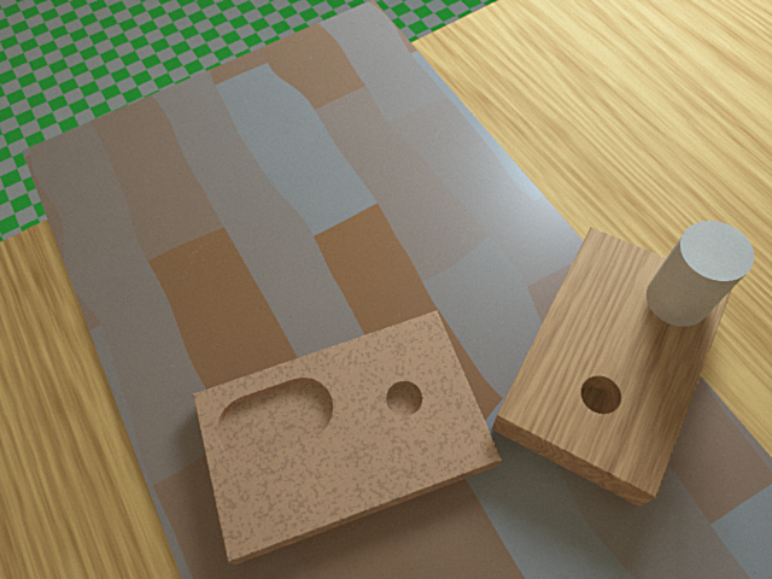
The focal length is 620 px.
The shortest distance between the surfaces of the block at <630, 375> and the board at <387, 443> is 4 mm.
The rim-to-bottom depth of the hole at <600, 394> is 19 mm.
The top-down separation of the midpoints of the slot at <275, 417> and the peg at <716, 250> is 228 mm.
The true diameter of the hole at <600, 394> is 20 mm.
